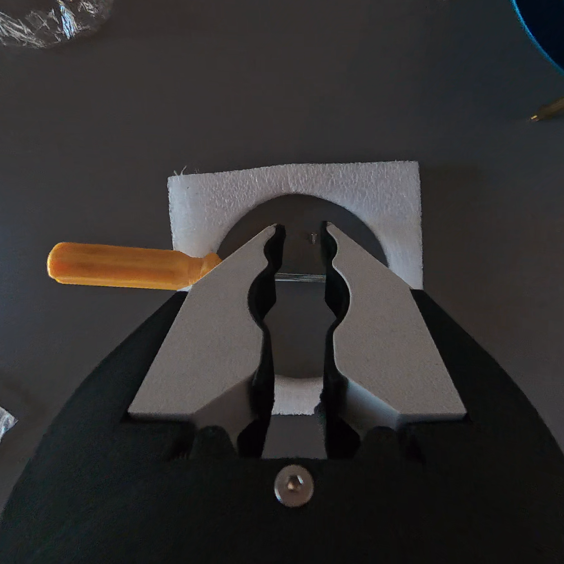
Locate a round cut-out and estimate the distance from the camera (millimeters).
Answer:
(298, 215), 163 millimeters

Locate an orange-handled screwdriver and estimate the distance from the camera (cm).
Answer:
(124, 266), 14.3 cm

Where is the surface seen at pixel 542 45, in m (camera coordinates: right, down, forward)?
(0.088, -0.080, 0.098)

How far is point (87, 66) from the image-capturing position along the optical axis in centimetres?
16.1

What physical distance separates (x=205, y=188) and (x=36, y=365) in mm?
134

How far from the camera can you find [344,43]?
0.147m

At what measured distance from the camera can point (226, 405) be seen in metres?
0.070

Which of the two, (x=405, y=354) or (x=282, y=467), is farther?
(x=405, y=354)

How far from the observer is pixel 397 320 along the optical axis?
8.4 cm

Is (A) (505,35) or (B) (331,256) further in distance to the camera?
(A) (505,35)

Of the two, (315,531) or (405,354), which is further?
(405,354)

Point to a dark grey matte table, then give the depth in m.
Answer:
[294,85], 0.153 m

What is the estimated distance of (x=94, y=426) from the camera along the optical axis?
6.7cm

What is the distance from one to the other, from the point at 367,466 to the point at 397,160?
5.56 inches

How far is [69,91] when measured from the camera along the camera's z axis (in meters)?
0.164

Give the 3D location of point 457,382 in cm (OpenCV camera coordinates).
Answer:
(3.8, 2.1, 6.9)

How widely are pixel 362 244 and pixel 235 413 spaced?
0.112 m

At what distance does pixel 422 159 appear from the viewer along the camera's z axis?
0.152 meters

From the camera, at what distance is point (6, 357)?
0.191 m
